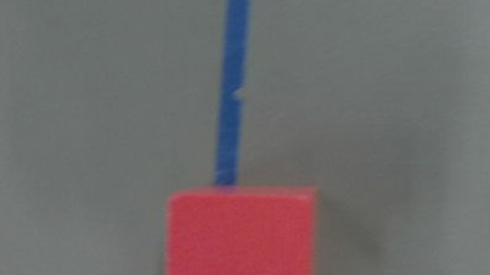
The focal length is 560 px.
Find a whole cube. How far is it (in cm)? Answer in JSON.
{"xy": [238, 268], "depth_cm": 20.5}
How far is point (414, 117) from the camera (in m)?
0.255
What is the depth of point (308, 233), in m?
0.204
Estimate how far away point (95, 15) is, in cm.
26.7
